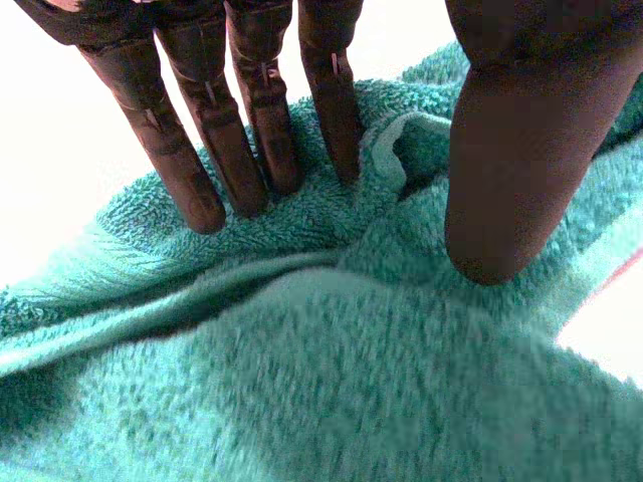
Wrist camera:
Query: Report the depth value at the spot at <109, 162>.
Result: It's 53.0 centimeters away.
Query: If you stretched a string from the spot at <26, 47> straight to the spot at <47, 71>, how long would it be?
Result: Roughly 3.0 centimeters.
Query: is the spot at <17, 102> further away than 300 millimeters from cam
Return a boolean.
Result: True
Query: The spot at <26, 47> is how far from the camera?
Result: The camera is 46.8 centimeters from the spot at <26, 47>.
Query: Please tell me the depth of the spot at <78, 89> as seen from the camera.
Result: About 50.2 centimeters.
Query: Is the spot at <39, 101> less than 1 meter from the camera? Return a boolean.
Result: True
